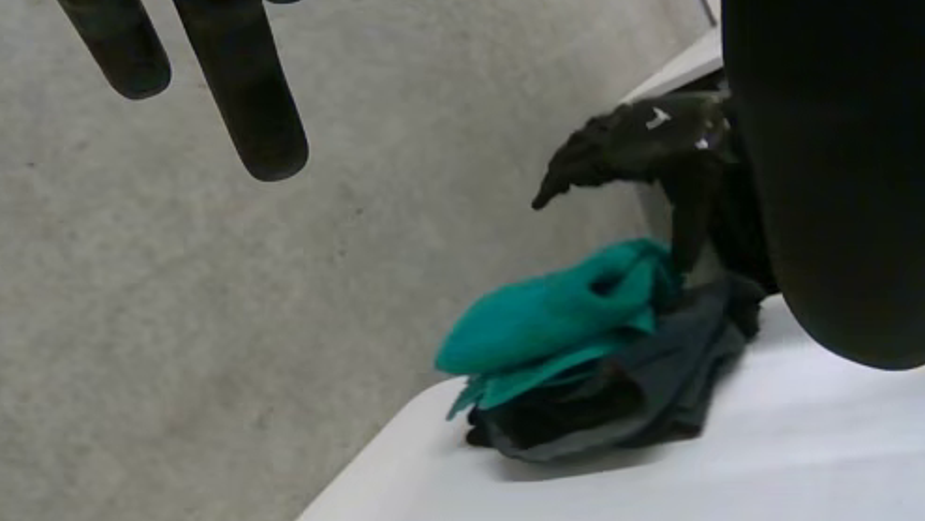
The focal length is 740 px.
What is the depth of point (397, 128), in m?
1.104
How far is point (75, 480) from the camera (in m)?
0.639
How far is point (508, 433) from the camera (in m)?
0.604
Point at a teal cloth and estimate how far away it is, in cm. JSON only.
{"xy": [545, 327], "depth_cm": 58.2}
